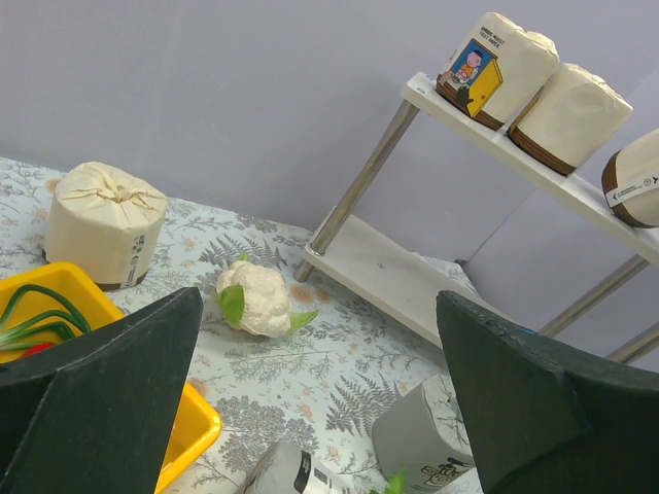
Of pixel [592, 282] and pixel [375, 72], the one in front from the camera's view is pixel [375, 72].
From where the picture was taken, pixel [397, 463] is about 47.1 cm away.
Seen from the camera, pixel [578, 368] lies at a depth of 7.6 cm.
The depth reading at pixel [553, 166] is 55.0 cm.
